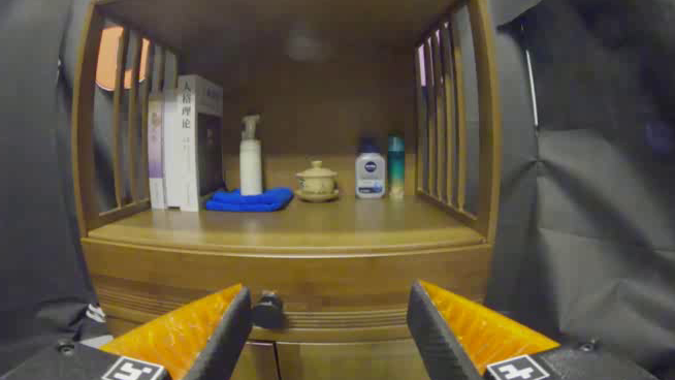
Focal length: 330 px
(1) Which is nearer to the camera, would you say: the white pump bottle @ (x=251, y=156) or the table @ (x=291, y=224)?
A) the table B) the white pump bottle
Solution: A
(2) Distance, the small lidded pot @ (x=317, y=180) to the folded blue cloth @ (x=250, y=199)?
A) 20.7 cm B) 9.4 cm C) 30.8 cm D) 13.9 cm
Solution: D
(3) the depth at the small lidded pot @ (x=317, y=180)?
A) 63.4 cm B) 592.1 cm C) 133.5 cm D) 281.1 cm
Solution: A
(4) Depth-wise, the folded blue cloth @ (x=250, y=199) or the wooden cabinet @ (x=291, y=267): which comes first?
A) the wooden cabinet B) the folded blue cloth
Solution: A
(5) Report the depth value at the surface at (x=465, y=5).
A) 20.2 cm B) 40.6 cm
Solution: B
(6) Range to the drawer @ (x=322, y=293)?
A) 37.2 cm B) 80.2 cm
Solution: A
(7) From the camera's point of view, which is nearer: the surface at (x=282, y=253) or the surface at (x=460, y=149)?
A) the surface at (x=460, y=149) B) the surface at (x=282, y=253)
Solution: B
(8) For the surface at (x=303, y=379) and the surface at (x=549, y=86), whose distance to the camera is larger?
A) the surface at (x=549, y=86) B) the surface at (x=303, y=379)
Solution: A
